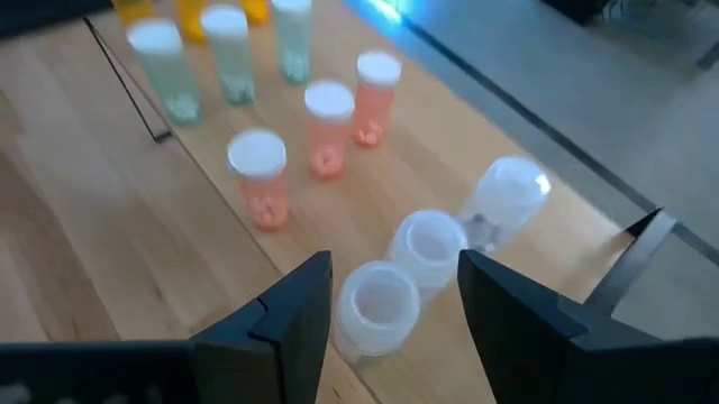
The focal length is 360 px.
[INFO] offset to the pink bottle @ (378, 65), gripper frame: 0.4 cm to the left, 5.6 cm up, 13.2 cm forward
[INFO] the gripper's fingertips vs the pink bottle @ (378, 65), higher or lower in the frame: lower
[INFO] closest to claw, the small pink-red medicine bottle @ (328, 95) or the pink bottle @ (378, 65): the small pink-red medicine bottle
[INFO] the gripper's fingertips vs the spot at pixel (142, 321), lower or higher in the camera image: higher
